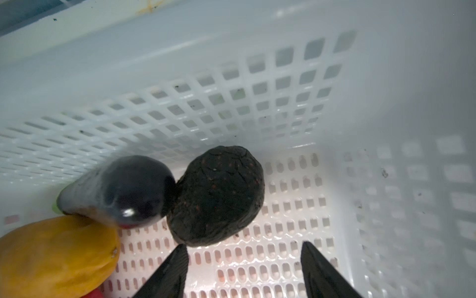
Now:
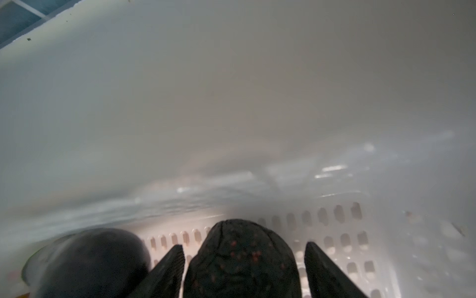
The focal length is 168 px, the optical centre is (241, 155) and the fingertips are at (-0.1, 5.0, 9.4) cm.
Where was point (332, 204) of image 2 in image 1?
[297, 154]
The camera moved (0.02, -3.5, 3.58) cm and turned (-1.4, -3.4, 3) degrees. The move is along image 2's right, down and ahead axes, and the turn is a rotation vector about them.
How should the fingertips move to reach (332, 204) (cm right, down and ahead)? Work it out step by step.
Same point in image 1: (297, 154)
Lens distortion: small
With the camera's turn undone = (297, 154) rotated by (1.4, 3.4, -3) degrees = (308, 147)
Disparity in y = 147 − 204 = -57 px
Pixels from centre = 147 − 155 = -8 px
Depth = (focal length × move down − pixels from centre × move ahead) / disparity = (168 × (-3.5) − (-8) × 3.58) / (-57) = (-588 − (-28.64)) / (-57) = -559.36 / (-57) = 9.8 cm
Right of the camera ≈ 5.3 cm
Down from the camera ≈ 2.6 cm
Offset = (right, down, depth) − fingertips = (5.3, 2.6, 9.8) − (-0.1, 5.0, 9.4) = (5.4, -2.4, 0.4) cm
If I closed now, would that point be between the fingertips? no
